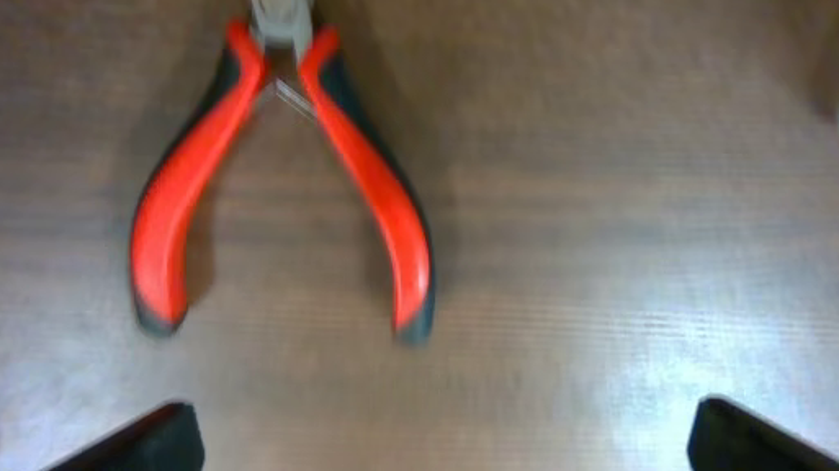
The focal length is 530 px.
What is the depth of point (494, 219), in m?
0.15
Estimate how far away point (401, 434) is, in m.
0.17
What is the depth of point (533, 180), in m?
0.14
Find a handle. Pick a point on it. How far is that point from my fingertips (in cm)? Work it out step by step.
Where the fingertips would meet: pixel (444, 428), depth ≈ 9.5 cm
Handle: pixel (373, 167), depth ≈ 12.5 cm
Ahead = object depth - fingertip depth = 12.5 - 9.5 = 3.0 cm
Right of the fingertips ≈ -1.7 cm
Down from the fingertips ≈ -5.1 cm
Total distance = sqrt(ahead^2 + right^2 + down^2) = sqrt(3.0^2 + (-1.7)^2 + (-5.1)^2) = 6.2 cm
